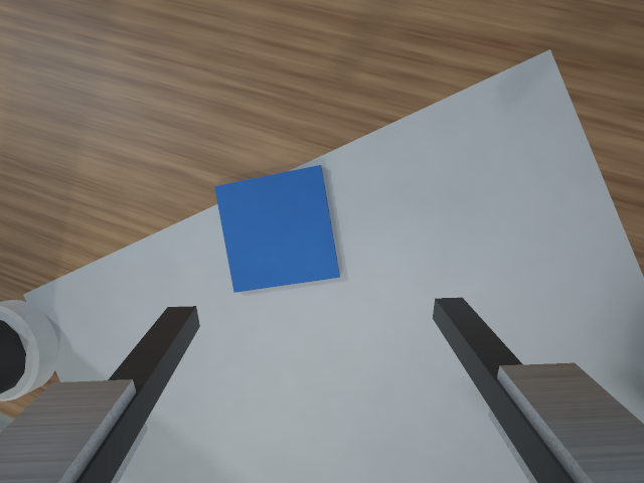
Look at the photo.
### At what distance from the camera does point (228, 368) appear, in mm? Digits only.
262

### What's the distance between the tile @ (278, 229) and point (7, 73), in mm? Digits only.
290

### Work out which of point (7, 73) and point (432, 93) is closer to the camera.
point (432, 93)

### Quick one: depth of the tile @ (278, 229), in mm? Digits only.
241

